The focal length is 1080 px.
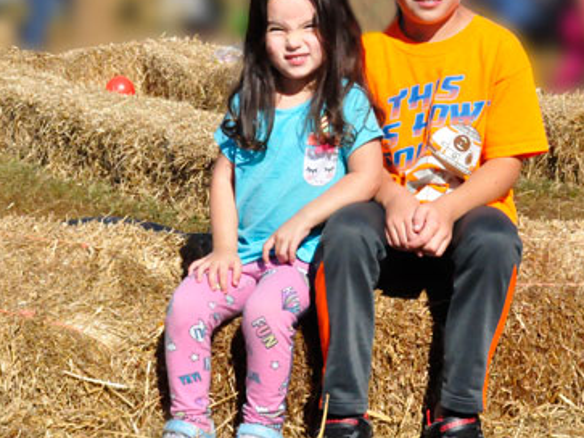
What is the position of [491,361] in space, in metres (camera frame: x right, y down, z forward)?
(0.64, 0.46, 3.51)

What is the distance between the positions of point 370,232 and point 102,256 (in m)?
1.23

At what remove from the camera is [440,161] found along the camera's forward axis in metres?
3.48

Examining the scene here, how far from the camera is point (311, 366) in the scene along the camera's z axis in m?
3.45

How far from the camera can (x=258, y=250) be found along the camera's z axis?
11.4 feet

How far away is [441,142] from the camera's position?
136 inches

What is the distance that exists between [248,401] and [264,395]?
0.07 m

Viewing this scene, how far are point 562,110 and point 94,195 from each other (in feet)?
9.62

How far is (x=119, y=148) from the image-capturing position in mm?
6386

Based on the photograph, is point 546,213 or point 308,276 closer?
point 308,276

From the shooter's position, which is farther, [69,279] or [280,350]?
[69,279]

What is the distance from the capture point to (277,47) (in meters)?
3.41

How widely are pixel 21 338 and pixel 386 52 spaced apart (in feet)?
5.00

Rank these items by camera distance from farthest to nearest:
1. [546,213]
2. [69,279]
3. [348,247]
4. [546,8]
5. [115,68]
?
[115,68], [546,213], [69,279], [348,247], [546,8]

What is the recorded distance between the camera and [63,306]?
361 centimetres

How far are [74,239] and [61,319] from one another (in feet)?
2.10

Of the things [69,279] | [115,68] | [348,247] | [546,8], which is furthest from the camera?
[115,68]

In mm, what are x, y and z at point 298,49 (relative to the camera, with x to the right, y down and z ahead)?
(20, -539, 3405)

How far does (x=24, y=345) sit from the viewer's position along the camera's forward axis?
349 centimetres

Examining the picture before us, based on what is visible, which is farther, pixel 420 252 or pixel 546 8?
pixel 420 252

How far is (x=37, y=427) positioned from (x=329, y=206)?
1176mm

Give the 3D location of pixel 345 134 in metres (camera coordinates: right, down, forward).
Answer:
(0.17, -0.27, 3.41)

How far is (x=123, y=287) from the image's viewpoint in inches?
151
